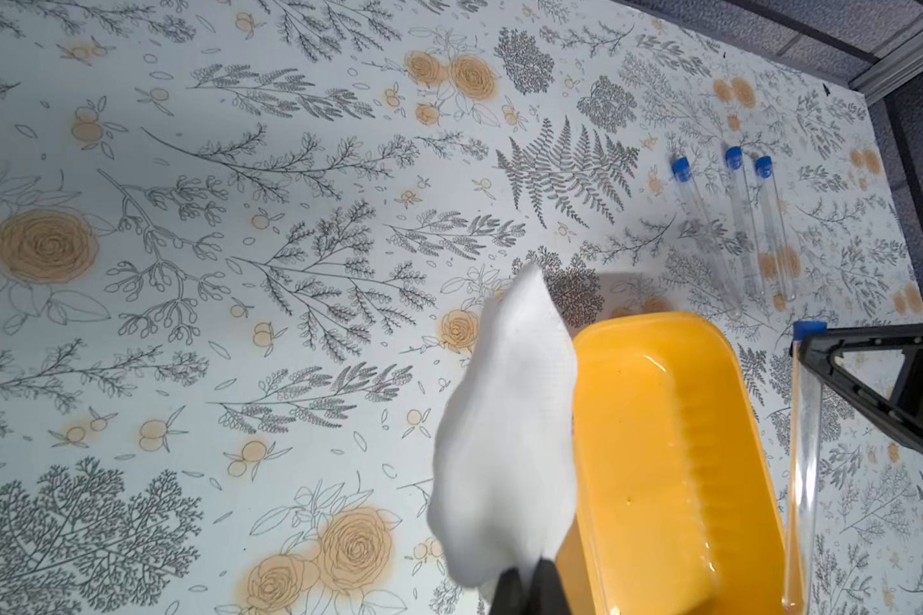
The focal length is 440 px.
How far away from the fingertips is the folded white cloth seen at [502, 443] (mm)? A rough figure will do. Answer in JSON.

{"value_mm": 28}

